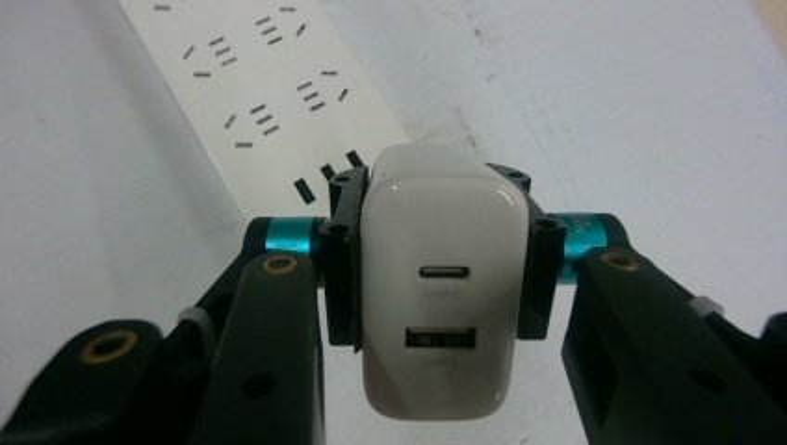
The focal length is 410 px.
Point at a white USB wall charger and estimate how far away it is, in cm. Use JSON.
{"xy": [438, 286], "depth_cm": 8.6}
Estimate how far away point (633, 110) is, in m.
0.26
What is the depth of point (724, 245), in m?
0.24
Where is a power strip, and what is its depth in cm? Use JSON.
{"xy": [258, 102], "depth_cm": 19.5}
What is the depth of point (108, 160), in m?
0.21
